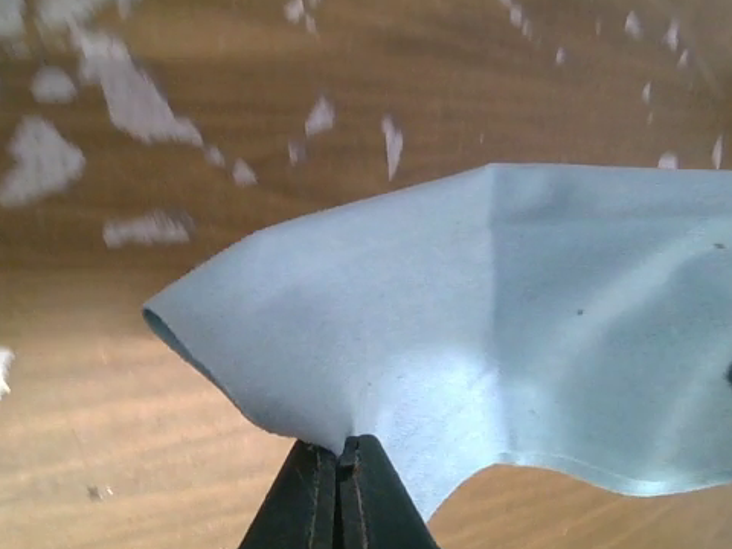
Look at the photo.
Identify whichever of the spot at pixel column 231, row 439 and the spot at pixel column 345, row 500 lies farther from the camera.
the spot at pixel column 231, row 439
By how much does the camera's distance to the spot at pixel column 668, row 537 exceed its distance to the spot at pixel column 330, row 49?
approximately 15.0 cm
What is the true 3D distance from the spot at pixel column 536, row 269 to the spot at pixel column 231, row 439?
approximately 9.2 cm
